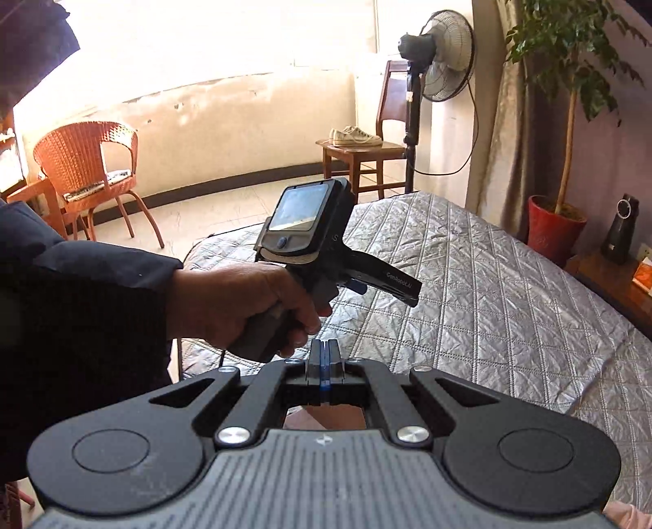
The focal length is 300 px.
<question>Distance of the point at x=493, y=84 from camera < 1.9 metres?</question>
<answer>yes</answer>
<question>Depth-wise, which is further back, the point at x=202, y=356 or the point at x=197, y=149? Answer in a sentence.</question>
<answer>The point at x=197, y=149 is the farther one.</answer>
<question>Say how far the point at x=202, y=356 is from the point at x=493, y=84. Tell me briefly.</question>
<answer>Roughly 1.28 metres.</answer>
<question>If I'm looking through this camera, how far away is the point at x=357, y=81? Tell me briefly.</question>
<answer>Close to 1.77 metres.</answer>
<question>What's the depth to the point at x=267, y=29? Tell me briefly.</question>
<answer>1.42 metres from the camera.</answer>
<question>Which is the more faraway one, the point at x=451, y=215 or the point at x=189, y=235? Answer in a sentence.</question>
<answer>The point at x=189, y=235 is deeper.</answer>
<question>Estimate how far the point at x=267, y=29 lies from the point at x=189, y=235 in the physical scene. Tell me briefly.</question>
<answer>Looks like 1.39 metres.</answer>
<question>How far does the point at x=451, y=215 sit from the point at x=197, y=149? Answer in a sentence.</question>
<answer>It comes to 1.64 metres.</answer>
